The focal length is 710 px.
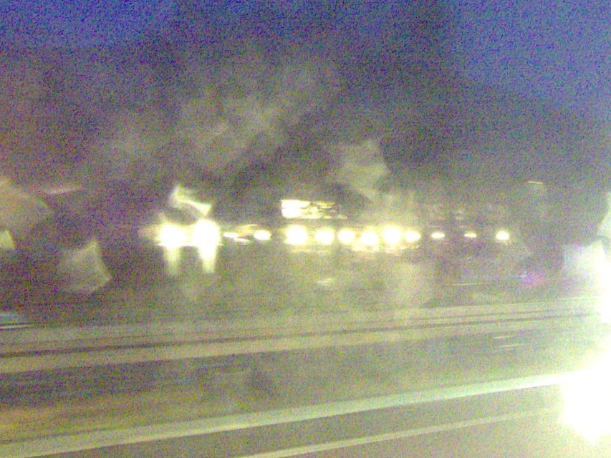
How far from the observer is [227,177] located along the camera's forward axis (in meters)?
31.9

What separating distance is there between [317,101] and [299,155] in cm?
317

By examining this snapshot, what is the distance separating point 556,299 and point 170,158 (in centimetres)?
2718

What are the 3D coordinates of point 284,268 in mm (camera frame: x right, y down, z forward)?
(-1049, 1882, 34964)

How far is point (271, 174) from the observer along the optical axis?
40077 mm

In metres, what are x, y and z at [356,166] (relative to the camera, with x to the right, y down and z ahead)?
(2.83, -3.32, 38.97)

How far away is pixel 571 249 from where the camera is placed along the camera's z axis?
51.7 metres

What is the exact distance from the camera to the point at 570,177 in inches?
2748

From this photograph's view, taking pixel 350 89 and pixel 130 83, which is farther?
pixel 350 89

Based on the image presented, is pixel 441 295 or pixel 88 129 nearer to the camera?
pixel 441 295

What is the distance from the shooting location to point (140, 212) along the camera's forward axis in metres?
32.0

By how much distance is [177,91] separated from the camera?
4747cm

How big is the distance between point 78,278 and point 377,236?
68.6ft

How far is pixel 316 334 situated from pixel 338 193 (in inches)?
1382

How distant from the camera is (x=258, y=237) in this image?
37293 mm

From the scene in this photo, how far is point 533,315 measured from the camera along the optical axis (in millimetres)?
7942

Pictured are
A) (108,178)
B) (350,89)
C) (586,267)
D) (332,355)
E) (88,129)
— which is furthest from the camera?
(586,267)

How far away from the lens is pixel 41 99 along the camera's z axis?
3039 cm

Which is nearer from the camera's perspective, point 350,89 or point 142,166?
point 142,166

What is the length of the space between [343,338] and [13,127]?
27051mm

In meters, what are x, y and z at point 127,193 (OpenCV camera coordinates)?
(-8.42, -1.61, 33.49)

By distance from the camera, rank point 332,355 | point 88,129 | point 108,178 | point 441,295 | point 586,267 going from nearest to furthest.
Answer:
1. point 332,355
2. point 441,295
3. point 88,129
4. point 108,178
5. point 586,267

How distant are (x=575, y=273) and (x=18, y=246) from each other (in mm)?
42474
